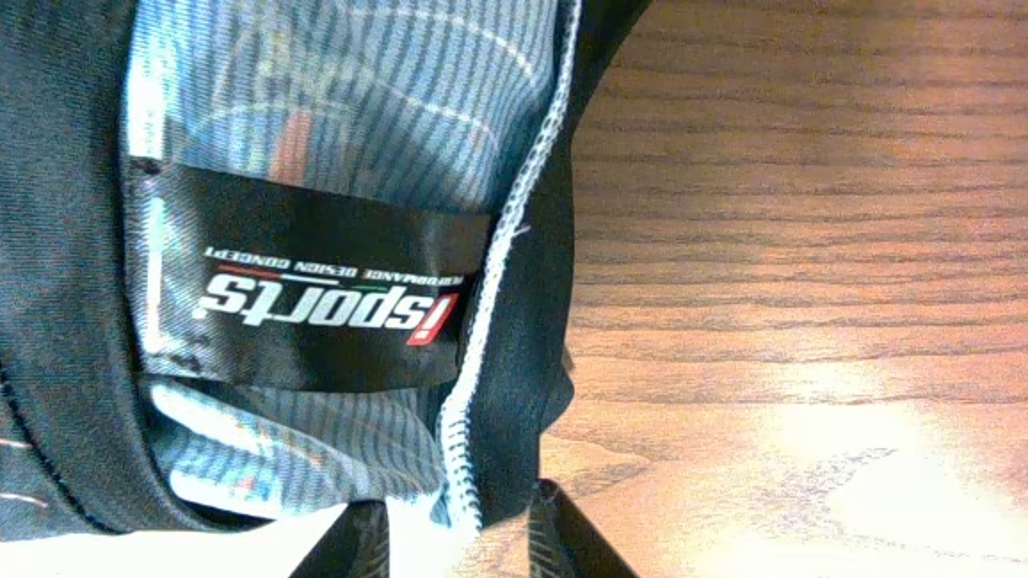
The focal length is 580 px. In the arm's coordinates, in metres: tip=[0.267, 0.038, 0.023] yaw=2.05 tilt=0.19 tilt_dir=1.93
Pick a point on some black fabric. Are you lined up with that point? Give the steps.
Black fabric: at (301, 285)
Where the gripper would land: (445, 494)
Error right in the image ~ -0.020 m
Error up in the image ~ 0.043 m
Image right, in the arm's axes = (cos(yaw), sin(yaw)) = (cos(2.05), sin(2.05)) = (-0.461, 0.887)
Image up, in the arm's axes = (-sin(yaw), cos(yaw)) = (-0.887, -0.461)
Move = error right * image right + error up * image up = -0.020 * (-0.461, 0.887) + 0.043 * (-0.887, -0.461) = (-0.029, -0.038) m
New position = tip + move = (0.267, 0.038) + (-0.029, -0.038) = (0.238, 0.000) m
Length of the move = sqrt((-0.029)**2 + (-0.038)**2) = 0.048 m
Lined up (within 0.02 m)? 0.048 >= 0.02, so no
